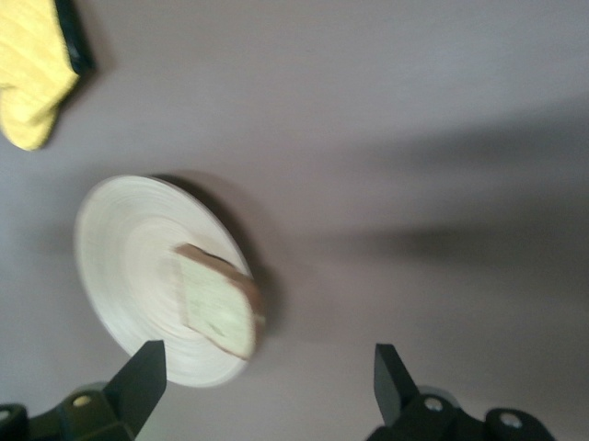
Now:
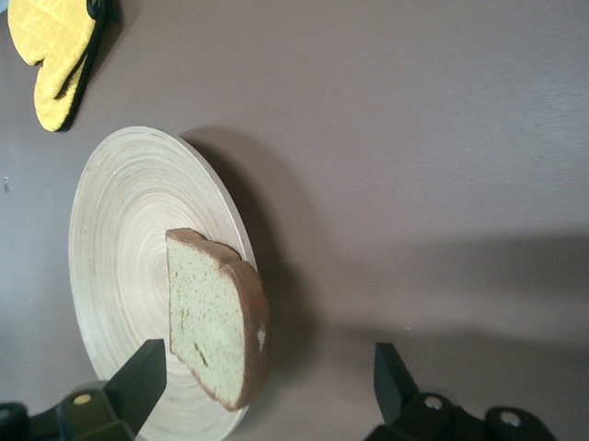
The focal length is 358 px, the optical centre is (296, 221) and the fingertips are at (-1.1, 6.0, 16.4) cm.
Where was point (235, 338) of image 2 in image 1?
[245, 322]
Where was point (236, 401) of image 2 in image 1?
[249, 354]
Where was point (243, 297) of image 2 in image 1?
[250, 300]
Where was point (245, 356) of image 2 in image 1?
[254, 331]
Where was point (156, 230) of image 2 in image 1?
[158, 242]
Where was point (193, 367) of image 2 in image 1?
[210, 336]
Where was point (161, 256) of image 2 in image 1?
[165, 260]
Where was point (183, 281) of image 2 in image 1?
[194, 283]
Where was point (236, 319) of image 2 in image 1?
[245, 311]
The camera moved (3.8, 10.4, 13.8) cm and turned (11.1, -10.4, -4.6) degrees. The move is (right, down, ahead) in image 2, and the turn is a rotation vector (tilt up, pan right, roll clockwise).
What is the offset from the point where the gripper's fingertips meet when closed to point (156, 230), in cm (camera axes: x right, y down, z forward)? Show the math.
Same point in image 1: (158, 242)
Lens distortion: small
Without the rotation = (158, 242) rotated by (-11.1, 10.4, 4.6) degrees = (222, 302)
Parallax in y = 302 - 230 = 72 px
Pixels from centre = 302 - 221 = 81 px
Depth = (focal length * move down - pixels from centre * move ahead) / parallax = (358 * 10.4 - 81 * 13.8) / 72 = (3723.2 - 1117.8) / 72 = 2605.4 / 72 = 36.2 cm
Right of the camera = (x - centre x) * depth / focal length = (156 - 296) * 36.2 / 358 = -14.2 cm
Down from the camera = (y - centre y) * depth / focal length = (230 - 221) * 36.2 / 358 = 0.9 cm
Offset = (right, down, depth) - fingertips = (-14.2, 0.9, 36.2) - (-1.1, 6.0, 16.4) = (-13.1, -5.1, 19.8) cm
Between the fingers? no
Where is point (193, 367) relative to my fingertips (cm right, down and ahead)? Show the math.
Same point in image 1: (210, 336)
Lens distortion: small
Without the rotation = (210, 336) rotated by (-11.1, 10.4, 4.6) degrees = (260, 408)
Parallax in x = 260 - 193 = 67 px
Pixels from centre = 260 - 296 = -36 px
Depth = (focal length * move right - pixels from centre * move ahead) / parallax = (358 * 3.8 - (-36) * 13.8) / 67 = (1360.4 - (-496.8)) / 67 = 1857.2 / 67 = 27.7 cm
Right of the camera ~ -8.1 cm
Down from the camera ~ 11.5 cm
Offset = (right, down, depth) - fingertips = (-8.1, 11.5, 27.7) - (-1.1, 6.0, 16.4) = (-7.0, 5.5, 11.3) cm
Between the fingers? no
